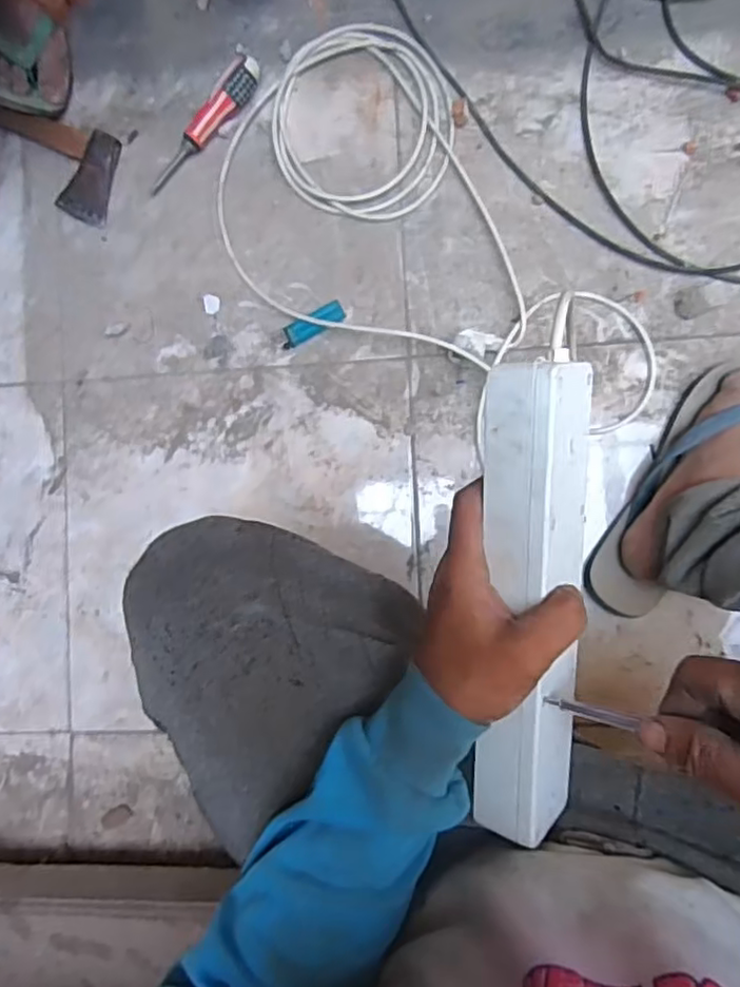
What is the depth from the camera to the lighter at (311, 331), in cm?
73.3
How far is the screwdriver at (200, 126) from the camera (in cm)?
74.1
